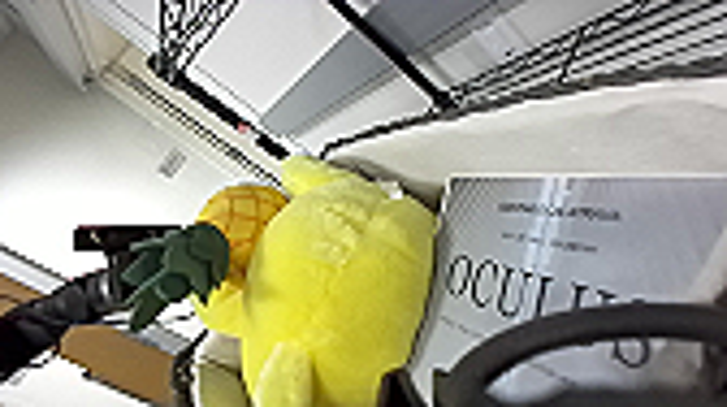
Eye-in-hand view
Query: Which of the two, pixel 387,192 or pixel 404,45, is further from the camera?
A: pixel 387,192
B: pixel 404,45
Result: B
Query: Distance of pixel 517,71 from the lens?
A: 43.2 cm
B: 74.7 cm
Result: A
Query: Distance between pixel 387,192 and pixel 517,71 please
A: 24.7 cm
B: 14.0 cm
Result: A
